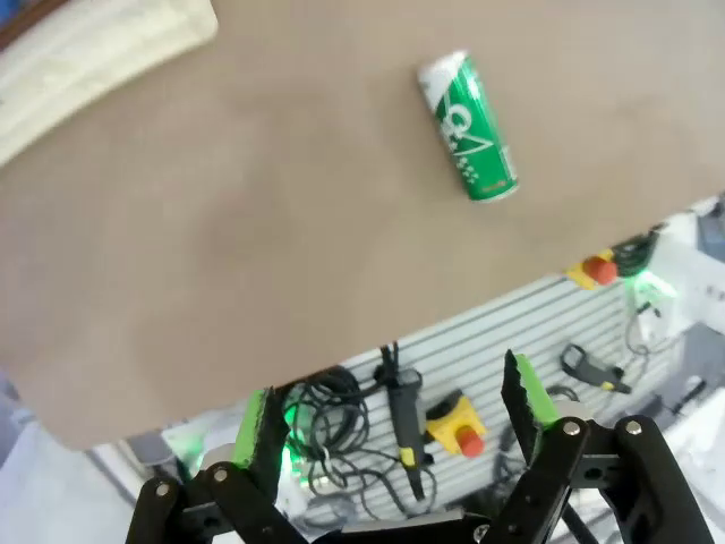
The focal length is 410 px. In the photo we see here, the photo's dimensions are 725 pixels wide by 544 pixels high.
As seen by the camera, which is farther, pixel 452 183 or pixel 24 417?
pixel 24 417

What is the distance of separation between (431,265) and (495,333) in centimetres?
27.6

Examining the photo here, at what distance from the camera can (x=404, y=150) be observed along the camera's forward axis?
36.8cm

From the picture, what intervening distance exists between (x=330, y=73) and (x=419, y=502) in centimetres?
75.6

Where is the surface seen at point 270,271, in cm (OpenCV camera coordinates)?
(-8.8, -0.8, 38.3)

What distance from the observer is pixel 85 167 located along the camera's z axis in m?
0.31

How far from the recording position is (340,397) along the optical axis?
0.57m

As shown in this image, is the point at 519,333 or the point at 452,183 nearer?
the point at 452,183

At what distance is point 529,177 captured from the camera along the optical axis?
0.40 m

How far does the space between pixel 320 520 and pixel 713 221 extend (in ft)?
3.53

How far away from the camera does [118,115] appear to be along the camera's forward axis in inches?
11.84

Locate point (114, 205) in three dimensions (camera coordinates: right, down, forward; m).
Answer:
(-0.230, -0.068, 0.329)

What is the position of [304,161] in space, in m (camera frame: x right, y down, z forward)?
(-0.053, -0.105, 0.353)

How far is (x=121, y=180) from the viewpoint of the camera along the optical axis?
32.2 centimetres

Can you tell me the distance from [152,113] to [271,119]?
0.357ft

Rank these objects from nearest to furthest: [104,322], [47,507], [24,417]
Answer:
[104,322]
[47,507]
[24,417]

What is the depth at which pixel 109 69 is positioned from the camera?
0.28 metres

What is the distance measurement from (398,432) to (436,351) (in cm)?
14.0

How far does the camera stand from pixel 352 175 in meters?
0.37

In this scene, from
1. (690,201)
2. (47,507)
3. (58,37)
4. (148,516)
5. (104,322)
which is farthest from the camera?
(47,507)

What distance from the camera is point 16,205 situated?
0.30m

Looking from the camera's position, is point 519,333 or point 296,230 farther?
point 519,333

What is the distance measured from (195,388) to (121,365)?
87mm
